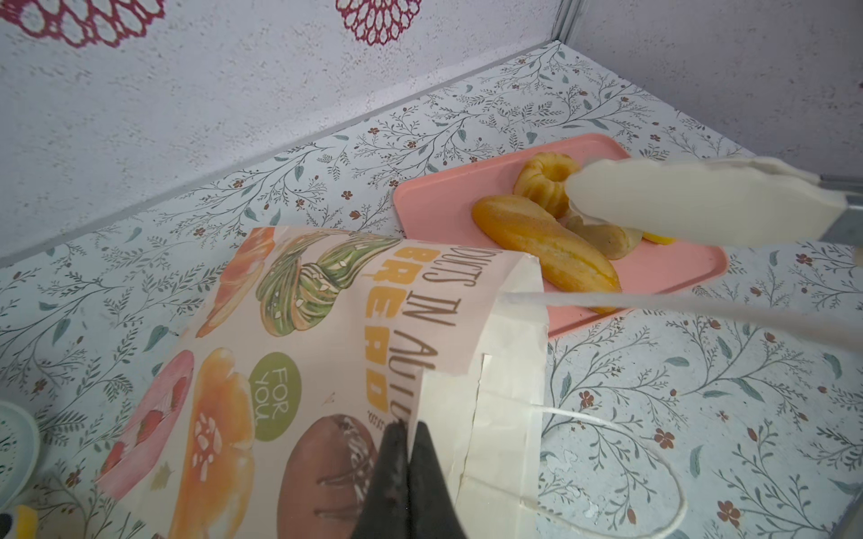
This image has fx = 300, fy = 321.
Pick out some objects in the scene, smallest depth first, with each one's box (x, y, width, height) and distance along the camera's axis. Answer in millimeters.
brown bread roll: [472, 195, 149, 97], 373 mm
pink tray: [393, 134, 335, 204], 441 mm

